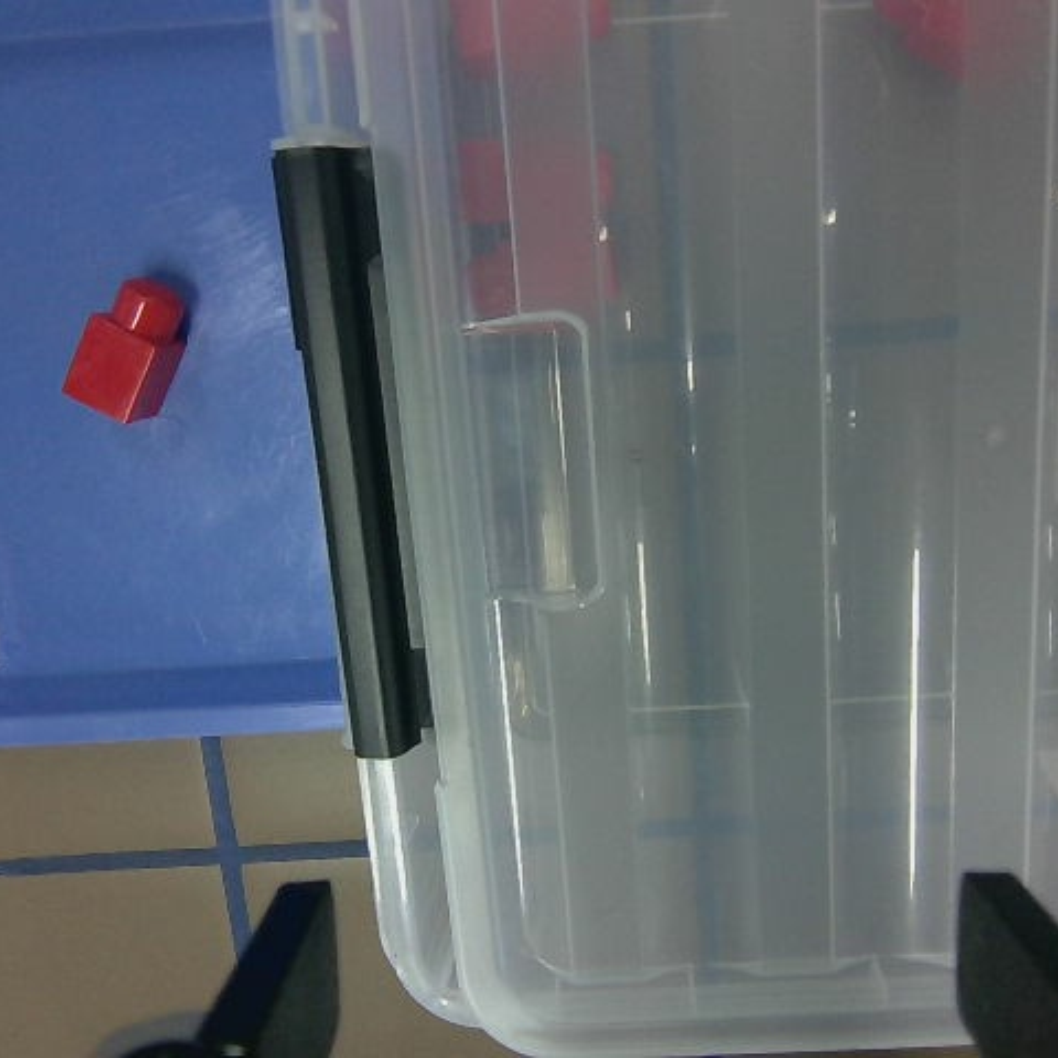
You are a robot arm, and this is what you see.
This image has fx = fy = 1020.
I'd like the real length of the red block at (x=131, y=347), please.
59 mm.
